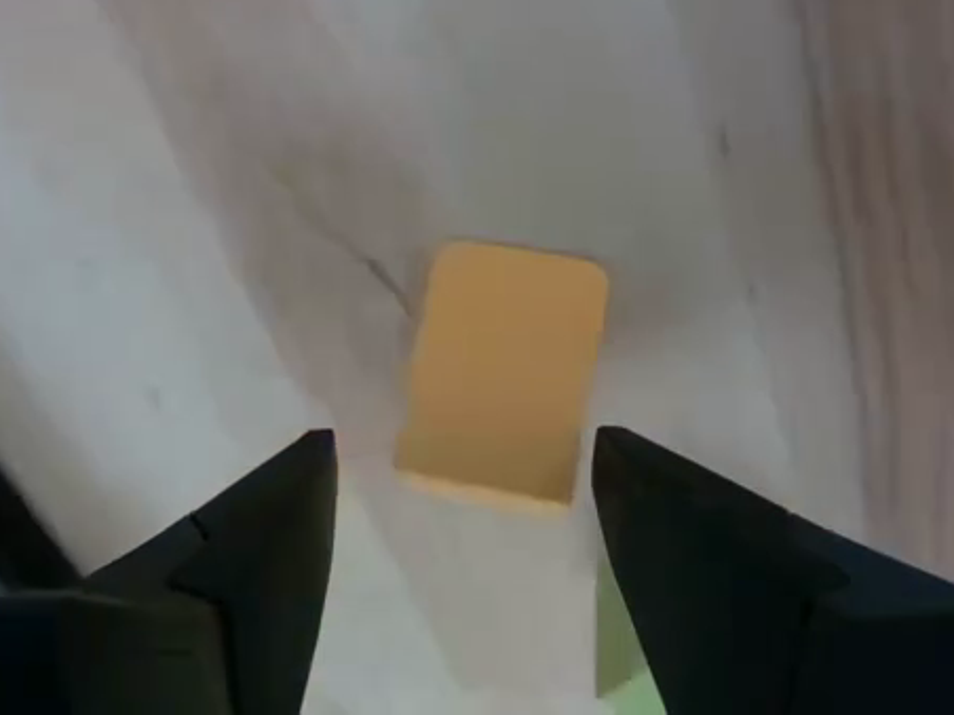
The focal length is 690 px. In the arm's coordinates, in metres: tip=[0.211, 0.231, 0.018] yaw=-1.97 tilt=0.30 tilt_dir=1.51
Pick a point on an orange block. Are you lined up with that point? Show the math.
Orange block: pixel (505, 370)
Spot straight below the gripper: (480, 419)
Offset right in the picture: about 0.003 m
Offset up in the picture: about 0.008 m
Picture right, in the arm's axes = (cos(yaw), sin(yaw)) = (cos(-1.97), sin(-1.97)) = (-0.389, -0.921)
Picture up, in the arm's axes = (-sin(yaw), cos(yaw)) = (0.921, -0.389)
Move = offset right * picture right + offset up * picture up = 0.003 * (-0.389, -0.921) + 0.008 * (0.921, -0.389) = (0.006, -0.006) m
New position = tip + move = (0.211, 0.231) + (0.006, -0.006) = (0.217, 0.225) m
Distance to move = sqrt(0.006^2 + (-0.006)^2) = 0.008 m
Lined up (within 0.02 m)? 0.008 < 0.02, so yes
